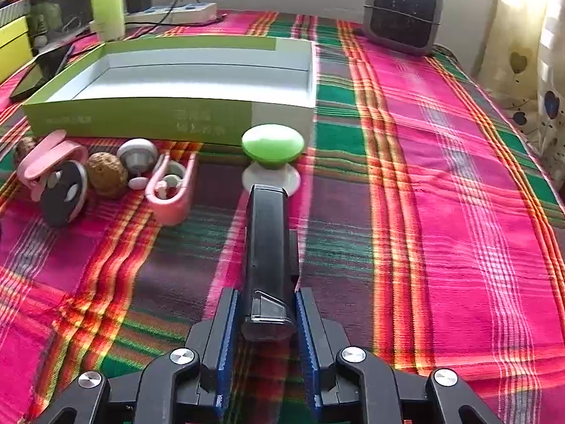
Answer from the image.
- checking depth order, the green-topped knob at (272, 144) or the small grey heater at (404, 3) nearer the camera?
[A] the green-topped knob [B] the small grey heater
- [A]
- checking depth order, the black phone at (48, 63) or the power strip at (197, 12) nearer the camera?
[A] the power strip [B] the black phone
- [B]
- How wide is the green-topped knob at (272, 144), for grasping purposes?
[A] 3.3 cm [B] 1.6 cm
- [A]
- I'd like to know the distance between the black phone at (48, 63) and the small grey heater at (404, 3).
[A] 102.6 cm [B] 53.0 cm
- [B]
